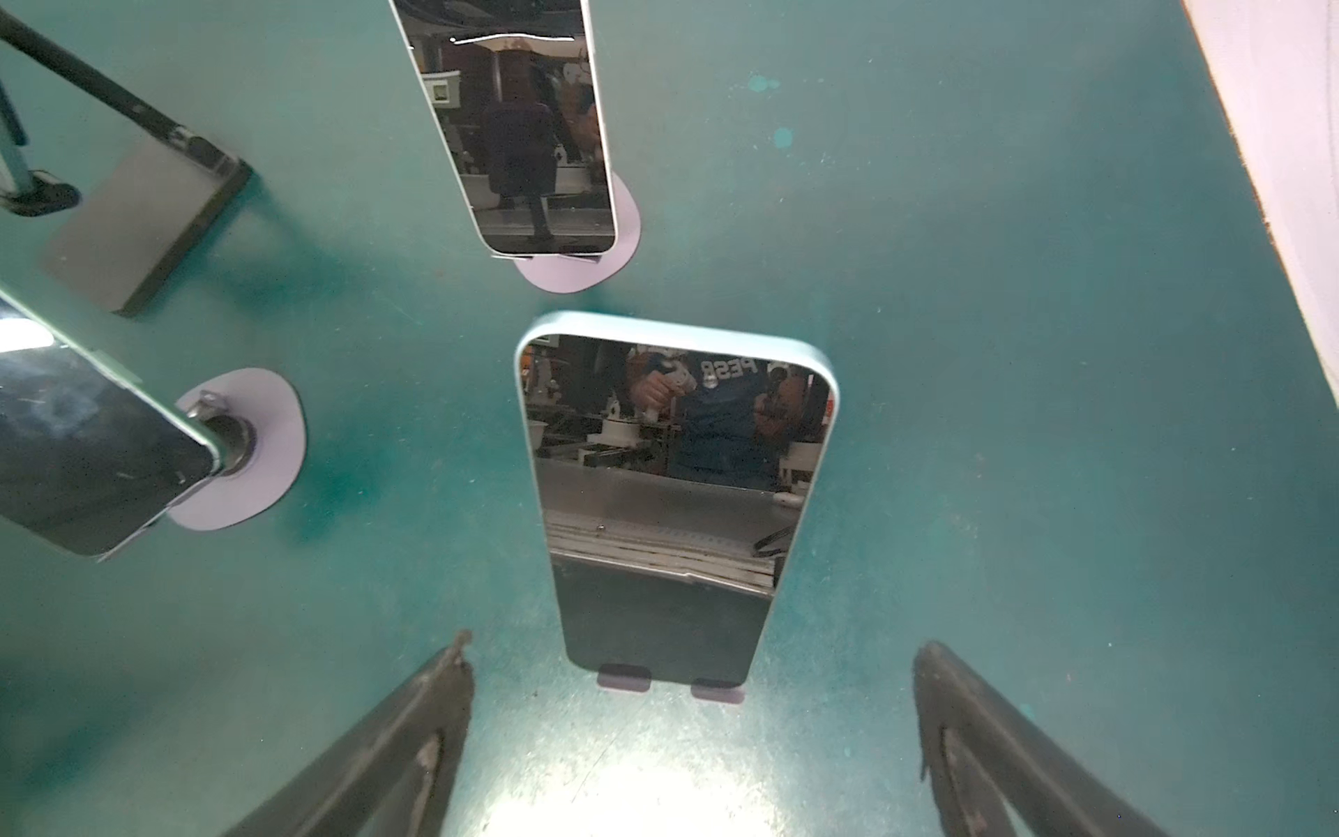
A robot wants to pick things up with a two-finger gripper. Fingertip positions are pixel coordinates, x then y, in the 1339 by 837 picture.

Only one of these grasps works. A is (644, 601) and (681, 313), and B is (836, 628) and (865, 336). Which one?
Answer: A

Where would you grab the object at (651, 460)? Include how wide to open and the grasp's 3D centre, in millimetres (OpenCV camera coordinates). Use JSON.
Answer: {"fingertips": [[510, 421], [843, 504]], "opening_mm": 87, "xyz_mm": [-5, 14, 120]}

